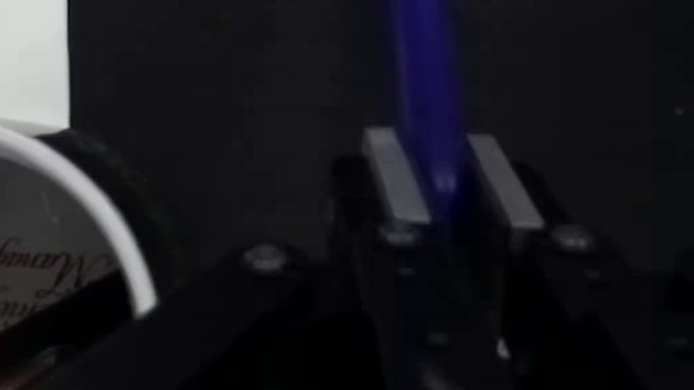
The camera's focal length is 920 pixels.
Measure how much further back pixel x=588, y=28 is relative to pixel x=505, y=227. 13.2 cm
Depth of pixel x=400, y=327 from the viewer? 10.4 cm
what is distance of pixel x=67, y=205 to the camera 24.6 cm
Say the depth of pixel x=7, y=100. 25.2 cm
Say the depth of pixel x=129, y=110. 25.6 cm
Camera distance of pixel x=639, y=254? 27.5 cm
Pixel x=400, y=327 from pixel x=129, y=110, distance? 17.1 cm
